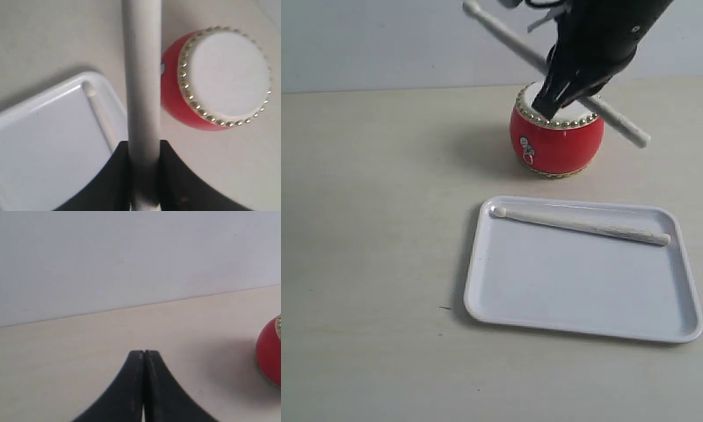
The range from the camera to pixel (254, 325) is 23.3 inches.
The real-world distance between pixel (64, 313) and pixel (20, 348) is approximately 4.0 inches.
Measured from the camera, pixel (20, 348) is 18.9 inches away.
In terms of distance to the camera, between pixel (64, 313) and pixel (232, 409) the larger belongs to pixel (64, 313).
